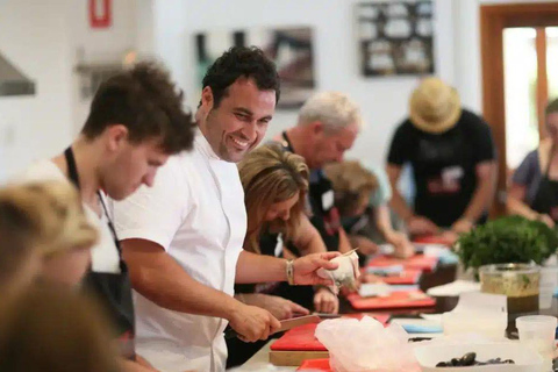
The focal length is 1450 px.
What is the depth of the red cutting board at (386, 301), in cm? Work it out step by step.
Edges: (348, 301), (434, 298)
Actual span ≈ 29.2 cm
Span in pixels = sqrt((434 - 348)^2 + (301 - 298)^2) = 86 px
Depth = focal length * actual span / span in pixels = 1450 * 29.2 / 86 = 492.3 cm
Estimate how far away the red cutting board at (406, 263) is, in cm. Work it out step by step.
Edges: (371, 258), (437, 263)
Actual span ≈ 30.6 cm
Span in pixels = sqrt((437 - 371)^2 + (263 - 258)^2) = 66 px
Depth = focal length * actual span / span in pixels = 1450 * 30.6 / 66 = 672.3 cm
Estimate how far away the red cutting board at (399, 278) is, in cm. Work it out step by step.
Edges: (381, 278), (420, 277)
Actual span ≈ 15.5 cm
Span in pixels = sqrt((420 - 381)^2 + (278 - 277)^2) = 39 px
Depth = focal length * actual span / span in pixels = 1450 * 15.5 / 39 = 576.3 cm
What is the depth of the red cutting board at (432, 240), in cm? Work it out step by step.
Edges: (414, 238), (455, 240)
Actual span ≈ 22.3 cm
Span in pixels = sqrt((455 - 414)^2 + (240 - 238)^2) = 41 px
Depth = focal length * actual span / span in pixels = 1450 * 22.3 / 41 = 788.7 cm
